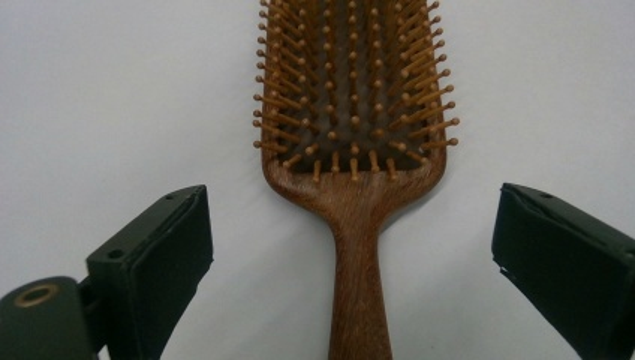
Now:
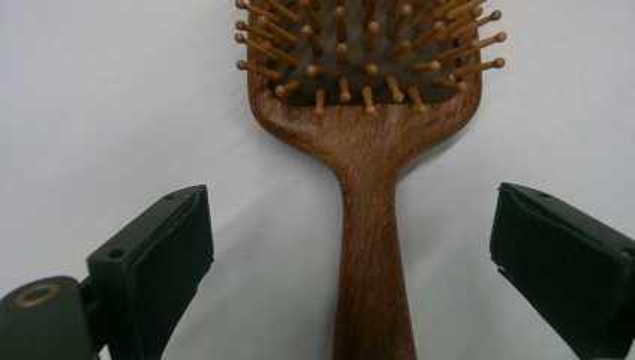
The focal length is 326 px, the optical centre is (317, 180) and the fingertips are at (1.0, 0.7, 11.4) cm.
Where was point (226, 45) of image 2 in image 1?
[245, 126]
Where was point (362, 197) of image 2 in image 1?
[350, 246]
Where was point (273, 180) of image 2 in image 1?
[280, 230]
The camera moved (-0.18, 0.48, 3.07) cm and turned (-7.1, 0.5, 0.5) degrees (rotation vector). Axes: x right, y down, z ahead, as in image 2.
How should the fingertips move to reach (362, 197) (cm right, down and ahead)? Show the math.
Match in image 1: (350, 246)
Lens distortion: small
With the camera's turn undone = (350, 246) rotated by (7.1, -0.5, -0.5) degrees = (347, 204)
Disparity in x = 347 − 362 = -15 px
Pixels from centre = 347 − 317 = 30 px
Depth = (focal length × move right − pixels from centre × move ahead) ÷ disparity = (326 × (-0.18) − 30 × 3.07) ÷ (-15) = (-58.68 − 92.1) ÷ (-15) = -150.78 ÷ (-15) = 10.1 cm
Right of the camera = (x − centre x) × depth ÷ focal length = (362 − 317) × 10.1 ÷ 326 = 1.4 cm
Down from the camera = (y − centre y) × depth ÷ focal length = (197 − 180) × 10.1 ÷ 326 = 0.5 cm
Offset = (right, down, depth) − fingertips = (1.4, 0.5, 10.1) − (1.0, 0.7, 11.4) = (0.4, -0.2, -1.3) cm
Would closing now pinch that exact spot? yes
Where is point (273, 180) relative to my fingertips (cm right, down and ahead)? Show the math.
Match in image 1: (280, 230)
Lens distortion: small, but the parallax is too slight for a reliable depth
Depth ≈ 12.2 cm
Right of the camera = (x − centre x) × depth ÷ focal length = (273 − 317) × 12.2 ÷ 326 = -1.6 cm
Down from the camera = (y − centre y) × depth ÷ focal length = (180 − 180) × 12.2 ÷ 326 = 0.0 cm
Offset = (right, down, depth) − fingertips = (-1.6, 0.0, 12.2) − (1.0, 0.7, 11.4) = (-2.6, -0.7, 0.8) cm
Would closing now pinch that exact spot? maybe
